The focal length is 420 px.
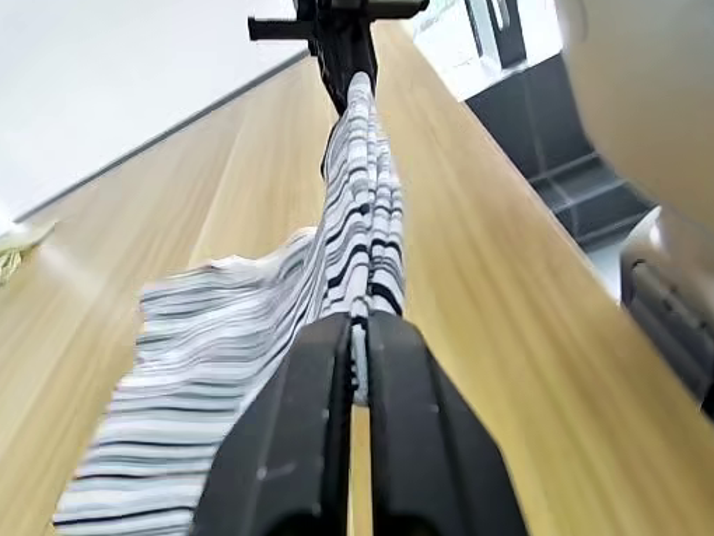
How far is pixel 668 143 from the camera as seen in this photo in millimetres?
137

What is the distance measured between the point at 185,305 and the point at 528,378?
0.784 ft

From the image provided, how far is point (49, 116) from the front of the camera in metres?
0.794

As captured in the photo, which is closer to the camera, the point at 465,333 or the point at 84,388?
the point at 465,333

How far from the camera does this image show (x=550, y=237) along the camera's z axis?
0.790ft

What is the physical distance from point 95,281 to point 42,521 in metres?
0.278

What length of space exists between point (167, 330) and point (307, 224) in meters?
0.138

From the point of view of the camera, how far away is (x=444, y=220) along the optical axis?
29.1 cm

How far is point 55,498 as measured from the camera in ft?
0.849

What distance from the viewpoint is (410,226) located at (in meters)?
0.303

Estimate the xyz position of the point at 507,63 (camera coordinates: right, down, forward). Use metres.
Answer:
(0.350, -0.476, 1.002)

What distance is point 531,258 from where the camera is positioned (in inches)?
9.30

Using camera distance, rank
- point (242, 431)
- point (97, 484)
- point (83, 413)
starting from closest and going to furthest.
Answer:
point (242, 431) < point (97, 484) < point (83, 413)

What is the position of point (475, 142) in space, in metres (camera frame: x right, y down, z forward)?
(0.095, -0.101, 0.342)

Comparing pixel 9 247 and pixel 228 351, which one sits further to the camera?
pixel 9 247

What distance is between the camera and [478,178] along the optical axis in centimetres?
30.6

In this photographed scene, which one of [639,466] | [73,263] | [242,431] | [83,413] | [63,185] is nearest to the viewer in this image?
[242,431]

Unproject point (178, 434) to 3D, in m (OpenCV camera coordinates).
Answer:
(-0.098, 0.092, 0.231)

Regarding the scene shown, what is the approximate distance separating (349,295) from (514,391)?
119mm

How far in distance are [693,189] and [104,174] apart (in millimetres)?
926

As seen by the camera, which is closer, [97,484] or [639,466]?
[639,466]

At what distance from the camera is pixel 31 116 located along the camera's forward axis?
31.06 inches
